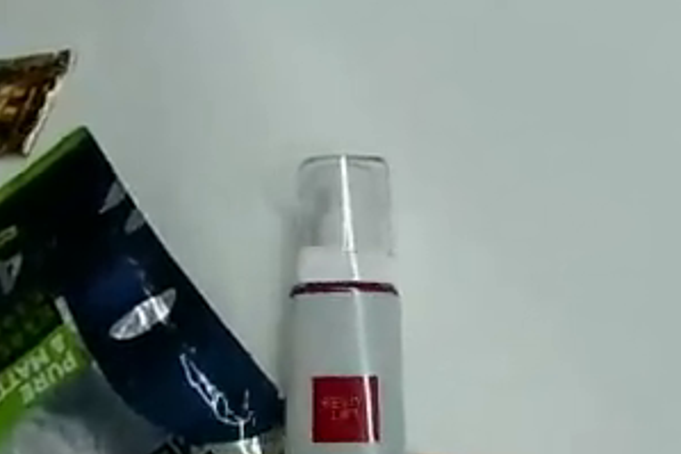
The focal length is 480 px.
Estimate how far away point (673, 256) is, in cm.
14.9
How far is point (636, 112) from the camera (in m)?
0.18
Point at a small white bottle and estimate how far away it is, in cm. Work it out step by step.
Location: (345, 366)
Opposite edges: (288, 387), (402, 385)
Size in pixels = √((402 − 288)² + (387 − 385)²) = 114 px
Real size ≈ 2.7 cm
Distance from the camera = focal length × real size ÷ size in pixels = 480 × 2.7 ÷ 114 = 11.4 cm
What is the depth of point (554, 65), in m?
0.19
